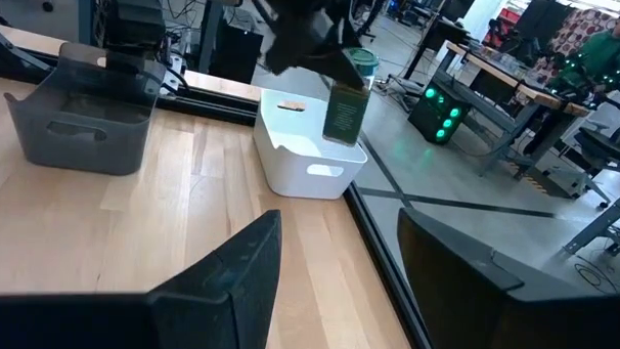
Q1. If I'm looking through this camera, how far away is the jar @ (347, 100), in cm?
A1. 36.8 cm

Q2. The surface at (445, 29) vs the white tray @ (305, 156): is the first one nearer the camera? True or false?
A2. False

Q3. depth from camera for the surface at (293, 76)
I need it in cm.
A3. 365.1 cm

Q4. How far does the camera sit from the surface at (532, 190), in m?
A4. 3.418 m

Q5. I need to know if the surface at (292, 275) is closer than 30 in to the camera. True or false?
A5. True

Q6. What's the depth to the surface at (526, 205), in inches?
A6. 120.8 in

